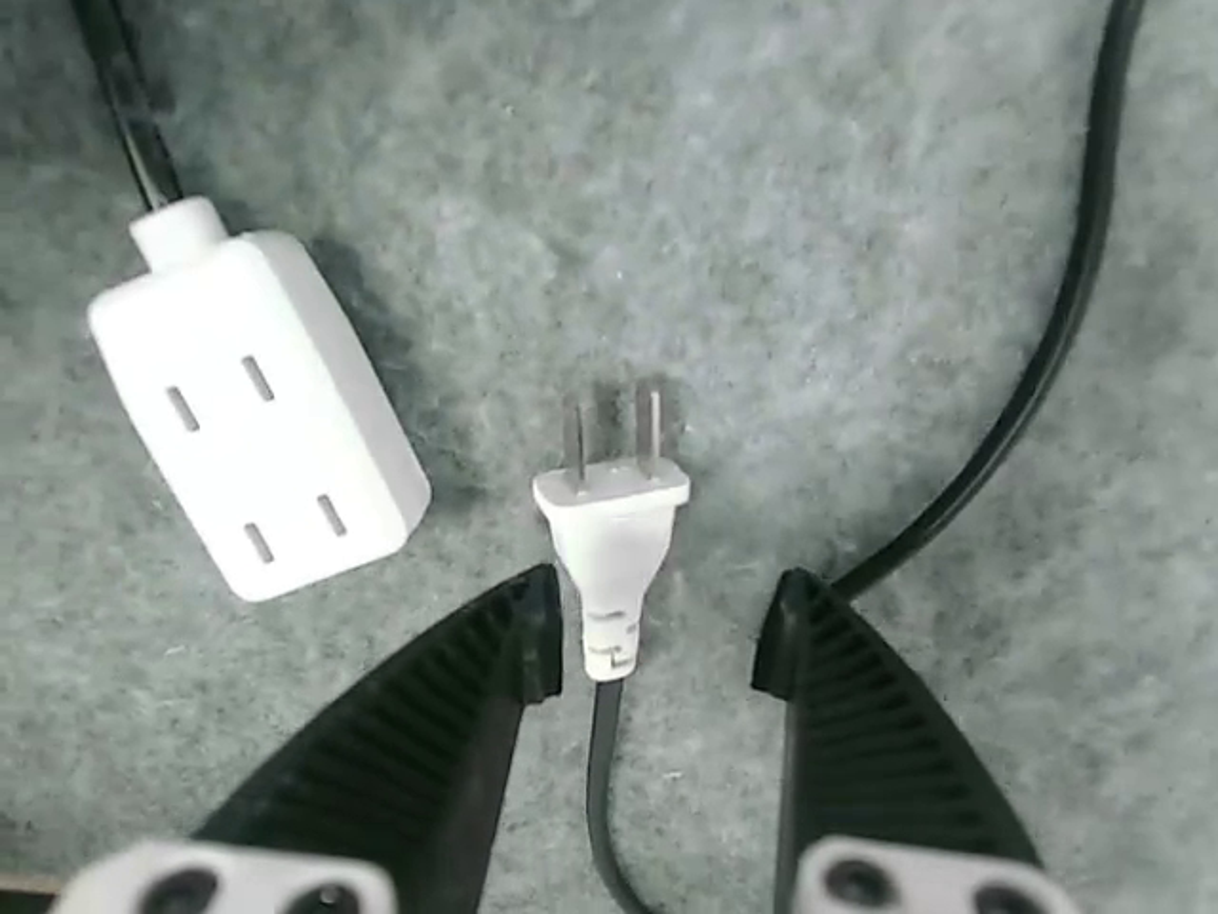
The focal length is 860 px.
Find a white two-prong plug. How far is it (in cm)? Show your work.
Position in the image: (611, 513)
Endpoints: (557, 551), (675, 516)
Size in the image = sqrt((675 - 557)**2 + (551 - 516)**2) = 123 px
True size ~ 2.0 cm
Distance = focal length * true size / size in the image = 860 * 2.0 / 123 = 14.0 cm
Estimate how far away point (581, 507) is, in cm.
13.2
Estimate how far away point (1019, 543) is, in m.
0.156
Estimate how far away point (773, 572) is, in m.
0.157
